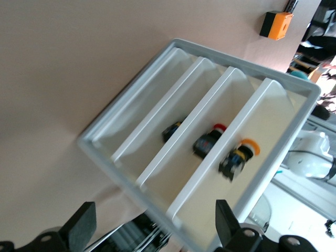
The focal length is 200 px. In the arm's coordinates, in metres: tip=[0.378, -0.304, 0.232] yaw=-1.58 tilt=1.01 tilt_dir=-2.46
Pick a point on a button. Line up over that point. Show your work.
Button: pixel (242, 154)
Going straight down, the gripper lands at: (39, 87)
Offset right in the picture ≈ 0.187 m
Offset up in the picture ≈ -0.113 m
Picture right, in the arm's axes = (cos(yaw), sin(yaw)) = (cos(-1.58), sin(-1.58)) = (-0.009, -1.000)
Picture up, in the arm's axes = (-sin(yaw), cos(yaw)) = (1.000, -0.009)
Move = offset right × picture right + offset up × picture up = 0.187 × (-0.009, -1.000) + (-0.113) × (1.000, -0.009) = (-0.115, -0.186) m
Goal = tip + move = (0.378, -0.304) + (-0.115, -0.186) = (0.263, -0.490) m
Distance to move = √((-0.115)² + (-0.186)²) = 0.219 m
Lined up before moving (within 0.02 m)? 0.219 ≥ 0.02, so no
